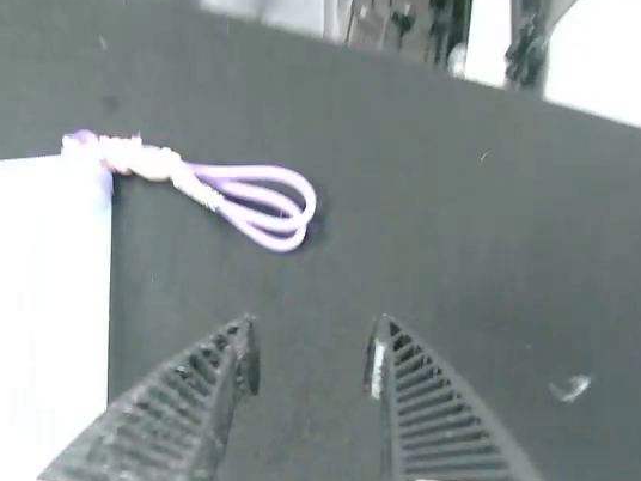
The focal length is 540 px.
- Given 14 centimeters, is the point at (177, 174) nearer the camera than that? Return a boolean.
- false
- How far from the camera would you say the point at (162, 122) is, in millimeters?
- 295 millimeters
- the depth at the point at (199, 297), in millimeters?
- 274 millimeters
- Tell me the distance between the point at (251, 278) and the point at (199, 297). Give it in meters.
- 0.028 meters
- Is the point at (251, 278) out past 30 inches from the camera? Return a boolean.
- false
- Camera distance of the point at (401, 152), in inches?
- 12.1 inches
